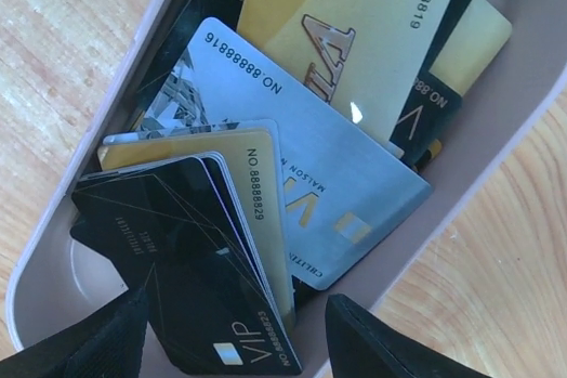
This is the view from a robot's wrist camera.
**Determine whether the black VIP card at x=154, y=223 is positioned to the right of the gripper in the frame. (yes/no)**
No

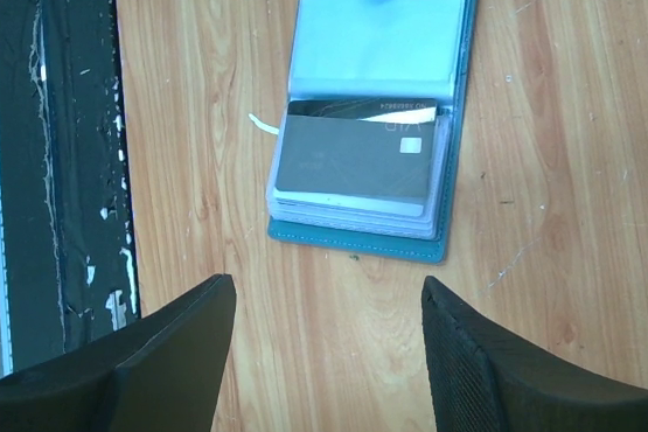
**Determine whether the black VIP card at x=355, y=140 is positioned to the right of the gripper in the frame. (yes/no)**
Yes

